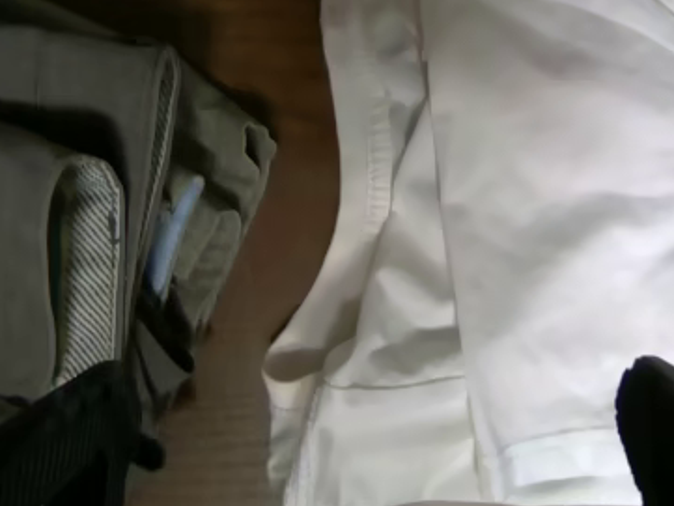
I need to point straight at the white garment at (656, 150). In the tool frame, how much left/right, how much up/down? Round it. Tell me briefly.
Move 11 cm right and 3 cm down.
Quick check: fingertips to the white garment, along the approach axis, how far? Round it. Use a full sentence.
Only counting the approach direction, the white garment is forward of the fingertip plane by 16 cm.
